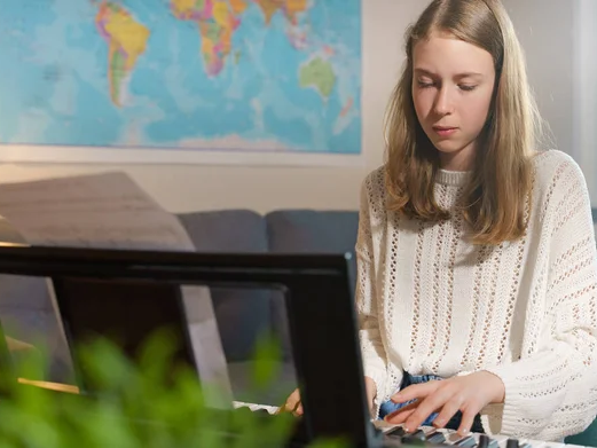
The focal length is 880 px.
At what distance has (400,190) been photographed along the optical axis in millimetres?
1376

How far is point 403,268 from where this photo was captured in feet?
4.54

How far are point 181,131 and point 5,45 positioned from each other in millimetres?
654

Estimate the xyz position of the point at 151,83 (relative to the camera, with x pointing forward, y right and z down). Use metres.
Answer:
(3.04, -0.51, -0.49)

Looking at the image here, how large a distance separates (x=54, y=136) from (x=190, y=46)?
60 centimetres

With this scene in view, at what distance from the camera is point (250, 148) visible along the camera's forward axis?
10.6 ft

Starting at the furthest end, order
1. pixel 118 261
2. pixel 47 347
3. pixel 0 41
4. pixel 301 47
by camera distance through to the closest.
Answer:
pixel 301 47
pixel 0 41
pixel 118 261
pixel 47 347

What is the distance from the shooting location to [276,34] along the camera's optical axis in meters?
3.28

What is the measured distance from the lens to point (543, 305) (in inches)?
49.2

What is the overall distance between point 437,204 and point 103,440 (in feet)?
3.78

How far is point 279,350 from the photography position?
1.07ft

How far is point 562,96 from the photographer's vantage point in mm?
3369

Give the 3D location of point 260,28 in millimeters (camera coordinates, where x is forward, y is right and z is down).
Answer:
(3245, -139, -722)

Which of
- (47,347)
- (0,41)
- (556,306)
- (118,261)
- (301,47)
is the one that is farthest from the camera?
(301,47)

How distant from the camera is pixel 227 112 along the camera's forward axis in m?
3.19

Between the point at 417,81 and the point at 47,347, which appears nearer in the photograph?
the point at 47,347

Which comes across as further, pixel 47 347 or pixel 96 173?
pixel 96 173

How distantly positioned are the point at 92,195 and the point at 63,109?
29 centimetres

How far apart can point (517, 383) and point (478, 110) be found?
0.40 meters

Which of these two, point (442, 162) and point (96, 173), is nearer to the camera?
point (442, 162)

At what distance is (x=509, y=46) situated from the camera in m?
1.29

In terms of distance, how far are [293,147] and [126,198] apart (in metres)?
0.66

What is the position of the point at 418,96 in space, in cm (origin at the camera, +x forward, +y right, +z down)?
(129, 18, -19)
